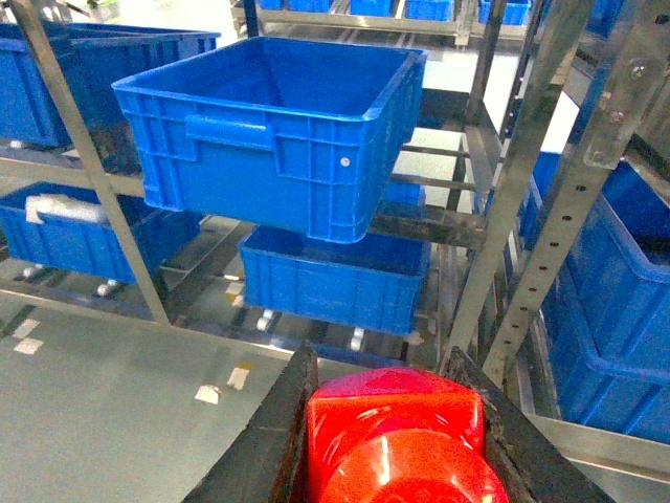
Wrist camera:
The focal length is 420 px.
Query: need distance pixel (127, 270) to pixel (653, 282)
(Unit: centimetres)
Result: approx. 108.8 centimetres
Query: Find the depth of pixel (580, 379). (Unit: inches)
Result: approx. 26.7 inches
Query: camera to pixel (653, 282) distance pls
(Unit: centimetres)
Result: approx. 53.9 centimetres
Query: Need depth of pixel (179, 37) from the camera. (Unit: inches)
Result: approx. 41.8 inches
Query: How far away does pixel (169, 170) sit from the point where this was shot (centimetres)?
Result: approx. 53.9 centimetres
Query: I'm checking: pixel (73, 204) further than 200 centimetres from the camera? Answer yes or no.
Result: no
